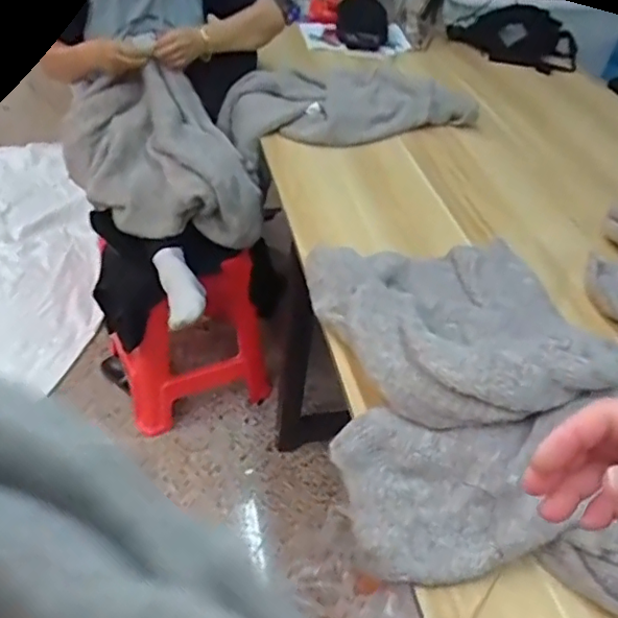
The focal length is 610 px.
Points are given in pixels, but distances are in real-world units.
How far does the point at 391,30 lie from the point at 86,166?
2.937 ft

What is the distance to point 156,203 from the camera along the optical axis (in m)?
1.24

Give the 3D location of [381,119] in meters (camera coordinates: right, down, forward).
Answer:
(0.159, -0.415, 1.341)

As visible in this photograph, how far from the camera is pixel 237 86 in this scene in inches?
53.15

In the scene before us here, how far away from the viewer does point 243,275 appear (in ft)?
4.44

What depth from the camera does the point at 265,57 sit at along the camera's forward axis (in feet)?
5.47

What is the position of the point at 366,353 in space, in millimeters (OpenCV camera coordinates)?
(75, 57, 789)

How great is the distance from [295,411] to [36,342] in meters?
0.80

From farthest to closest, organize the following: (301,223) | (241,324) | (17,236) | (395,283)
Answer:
1. (17,236)
2. (241,324)
3. (301,223)
4. (395,283)

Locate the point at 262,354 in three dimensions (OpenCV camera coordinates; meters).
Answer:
(-0.116, 0.113, 1.530)

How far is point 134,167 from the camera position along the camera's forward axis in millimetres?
1257

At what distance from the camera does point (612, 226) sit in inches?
40.99

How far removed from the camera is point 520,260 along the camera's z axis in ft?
3.25

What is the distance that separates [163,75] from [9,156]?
1.39m

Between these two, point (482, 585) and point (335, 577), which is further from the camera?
point (335, 577)

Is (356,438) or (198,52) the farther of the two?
(198,52)

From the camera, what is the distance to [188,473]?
1.45m

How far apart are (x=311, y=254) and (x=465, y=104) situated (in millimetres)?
566

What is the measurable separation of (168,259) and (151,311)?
0.18 m

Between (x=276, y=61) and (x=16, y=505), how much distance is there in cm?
148.4

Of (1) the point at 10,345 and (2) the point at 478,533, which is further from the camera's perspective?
(1) the point at 10,345

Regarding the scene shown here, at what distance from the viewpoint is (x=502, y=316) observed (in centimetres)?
88.4

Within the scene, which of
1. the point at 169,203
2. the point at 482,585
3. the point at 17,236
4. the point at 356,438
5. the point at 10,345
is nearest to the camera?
the point at 482,585
